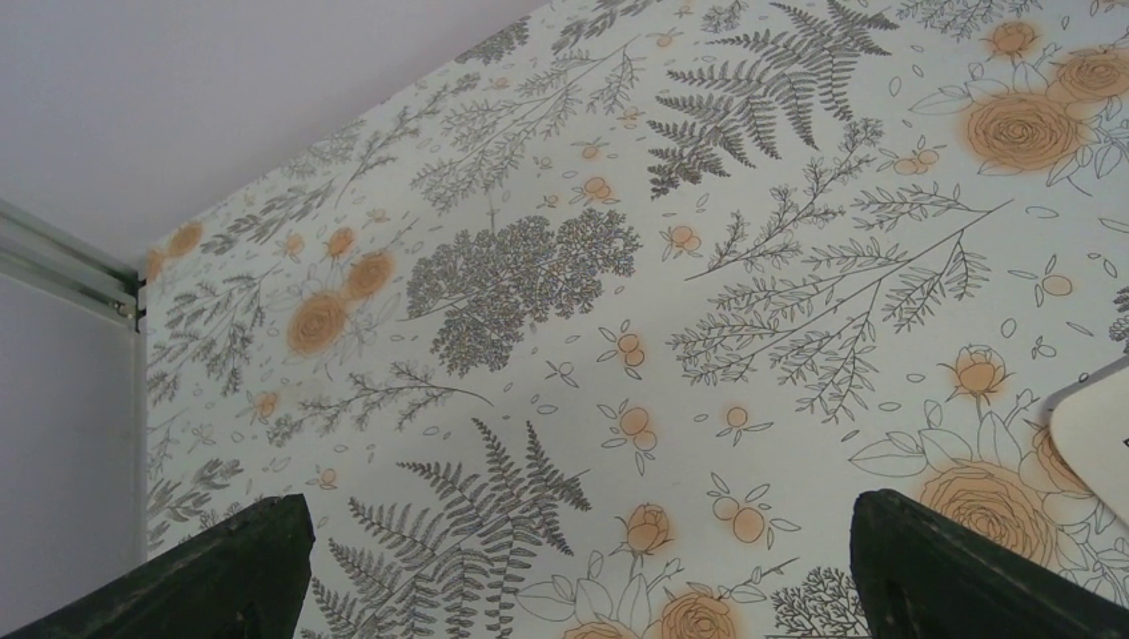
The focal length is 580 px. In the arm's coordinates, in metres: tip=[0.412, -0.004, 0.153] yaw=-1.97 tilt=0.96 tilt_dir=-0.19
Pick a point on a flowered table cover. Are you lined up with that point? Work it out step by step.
Flowered table cover: pixel (679, 285)
Where the gripper would land if lowered straight down: (692, 583)
Offset right in the image ≈ 0.007 m, after correcting for the viewing angle (in raw pixels, the point is left of the landing spot)
Offset up in the image ≈ 0.127 m
Image right, in the arm's axes = (cos(yaw), sin(yaw)) = (cos(-1.97), sin(-1.97)) = (-0.389, -0.921)
Image up, in the arm's axes = (-sin(yaw), cos(yaw)) = (0.921, -0.389)
Move = offset right · image right + offset up · image up = 0.007 · (-0.389, -0.921) + 0.127 · (0.921, -0.389) = (0.114, -0.056) m
Goal = tip + move = (0.412, -0.004) + (0.114, -0.056) = (0.526, -0.060) m
Distance to move = √(0.114² + (-0.056)²) = 0.127 m
Lined up (within 0.02 m)? 0.127 ≥ 0.02, so no
